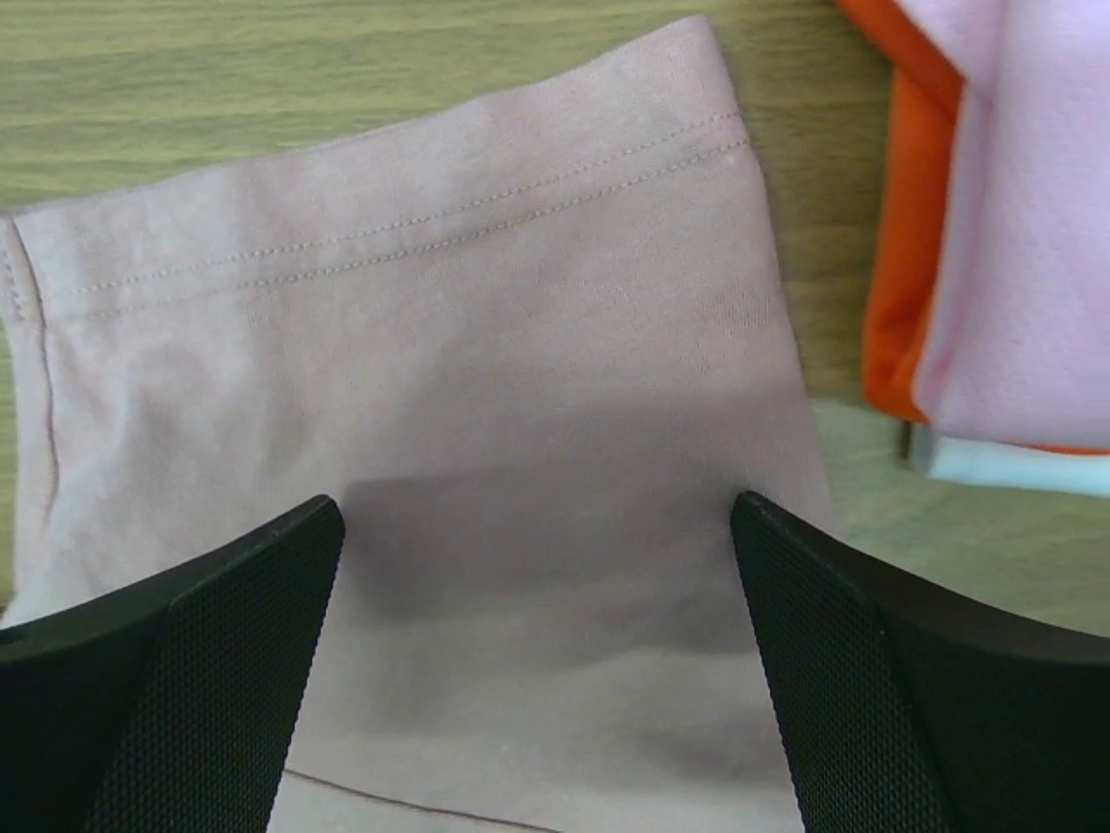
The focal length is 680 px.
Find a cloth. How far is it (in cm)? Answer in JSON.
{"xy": [491, 321], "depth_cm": 15.0}
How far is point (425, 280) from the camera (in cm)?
14.9
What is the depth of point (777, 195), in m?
0.14
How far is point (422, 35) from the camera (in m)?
0.14
